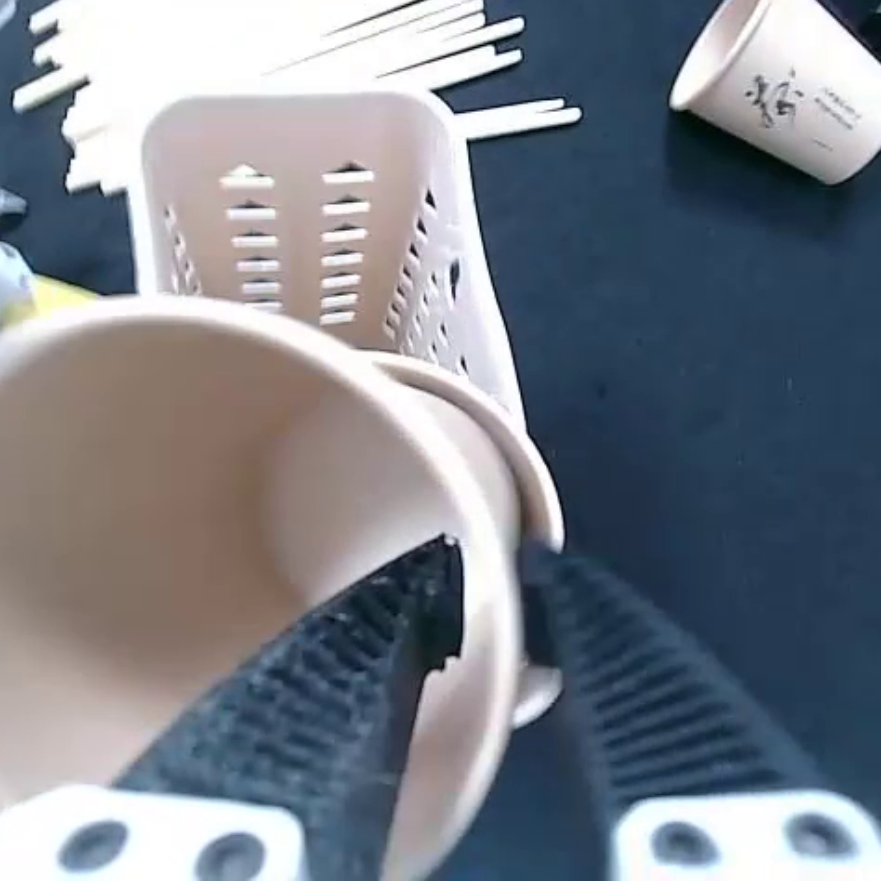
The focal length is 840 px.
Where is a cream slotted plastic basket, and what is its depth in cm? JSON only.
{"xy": [296, 166], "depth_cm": 21.5}
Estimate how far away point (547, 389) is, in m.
0.34
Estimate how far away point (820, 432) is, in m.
0.37
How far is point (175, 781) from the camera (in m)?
0.08
